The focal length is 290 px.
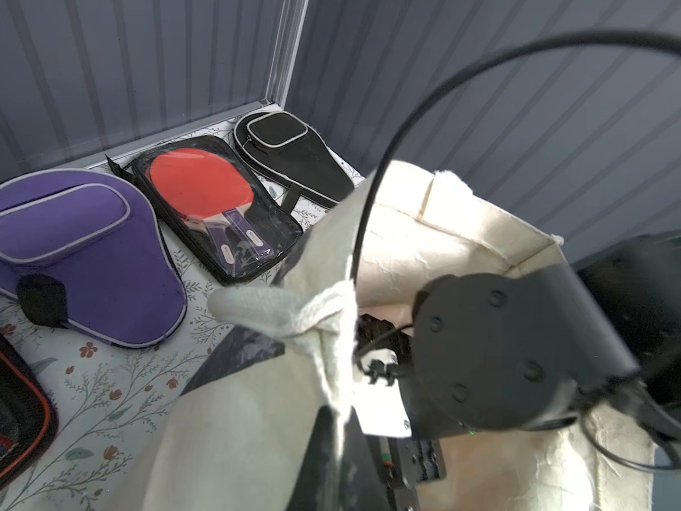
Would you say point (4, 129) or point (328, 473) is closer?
point (328, 473)

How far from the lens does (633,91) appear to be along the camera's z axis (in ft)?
1.49

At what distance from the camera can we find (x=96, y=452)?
0.957ft

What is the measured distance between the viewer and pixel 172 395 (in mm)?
341

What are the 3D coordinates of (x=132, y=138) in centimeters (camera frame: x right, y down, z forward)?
(-37.5, -19.8, 51.6)

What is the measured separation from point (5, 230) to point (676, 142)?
0.94m

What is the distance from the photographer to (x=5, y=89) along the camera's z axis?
342 mm

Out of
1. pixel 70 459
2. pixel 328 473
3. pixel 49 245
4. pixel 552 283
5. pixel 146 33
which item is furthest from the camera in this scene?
pixel 146 33

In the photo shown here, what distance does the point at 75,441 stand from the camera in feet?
0.95

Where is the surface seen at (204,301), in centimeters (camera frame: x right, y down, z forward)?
(-19.3, 6.2, 41.0)

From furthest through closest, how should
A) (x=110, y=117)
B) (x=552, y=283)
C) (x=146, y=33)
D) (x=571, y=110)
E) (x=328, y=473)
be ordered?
(x=571, y=110) > (x=110, y=117) > (x=146, y=33) > (x=552, y=283) > (x=328, y=473)

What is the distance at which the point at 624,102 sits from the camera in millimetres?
465

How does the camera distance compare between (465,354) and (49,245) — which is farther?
(49,245)

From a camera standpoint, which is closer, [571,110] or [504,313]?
[504,313]

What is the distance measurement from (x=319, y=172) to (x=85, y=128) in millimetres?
391

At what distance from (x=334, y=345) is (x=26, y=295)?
0.42m

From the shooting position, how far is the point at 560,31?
45.8 centimetres

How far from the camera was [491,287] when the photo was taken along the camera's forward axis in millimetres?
127

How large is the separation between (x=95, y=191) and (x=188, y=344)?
9.60 inches

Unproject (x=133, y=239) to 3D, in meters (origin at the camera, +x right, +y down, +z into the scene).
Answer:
(-0.287, -0.021, 0.397)

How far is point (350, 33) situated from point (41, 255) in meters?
0.64

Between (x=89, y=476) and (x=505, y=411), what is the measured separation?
1.259 ft

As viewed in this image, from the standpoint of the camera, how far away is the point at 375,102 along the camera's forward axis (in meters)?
0.66
